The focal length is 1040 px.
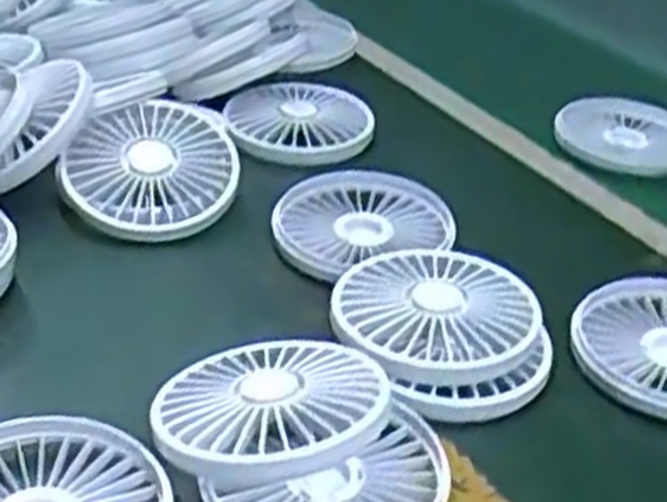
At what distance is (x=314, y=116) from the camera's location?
628 millimetres

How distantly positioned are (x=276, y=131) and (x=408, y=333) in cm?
21.6

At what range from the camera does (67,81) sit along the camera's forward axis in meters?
0.562

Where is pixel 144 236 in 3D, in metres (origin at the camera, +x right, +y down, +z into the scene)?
(-0.093, -0.007, 0.515)

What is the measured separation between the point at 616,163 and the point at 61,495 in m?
0.421

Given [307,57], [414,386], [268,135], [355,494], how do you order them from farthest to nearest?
[307,57], [268,135], [414,386], [355,494]

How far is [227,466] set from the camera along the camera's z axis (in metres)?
0.358

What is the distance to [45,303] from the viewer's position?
0.473 metres

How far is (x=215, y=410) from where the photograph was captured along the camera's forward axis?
386mm

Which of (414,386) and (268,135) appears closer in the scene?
(414,386)

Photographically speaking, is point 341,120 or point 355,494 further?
point 341,120

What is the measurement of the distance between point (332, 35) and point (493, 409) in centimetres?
37.0

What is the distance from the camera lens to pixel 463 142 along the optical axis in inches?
32.47

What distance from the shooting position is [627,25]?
1.050 meters

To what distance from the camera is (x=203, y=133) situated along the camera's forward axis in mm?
556

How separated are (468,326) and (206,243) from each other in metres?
0.151

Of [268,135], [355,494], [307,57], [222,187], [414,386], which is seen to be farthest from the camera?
[307,57]

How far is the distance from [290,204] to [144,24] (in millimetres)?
183

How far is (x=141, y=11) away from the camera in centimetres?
65.7

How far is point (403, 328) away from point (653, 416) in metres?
0.110

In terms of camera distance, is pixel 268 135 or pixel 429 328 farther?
pixel 268 135

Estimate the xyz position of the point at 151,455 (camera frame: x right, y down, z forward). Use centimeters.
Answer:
(-6.6, 7.4, 37.4)

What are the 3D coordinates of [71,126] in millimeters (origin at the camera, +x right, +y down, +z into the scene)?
(-135, -64, 541)
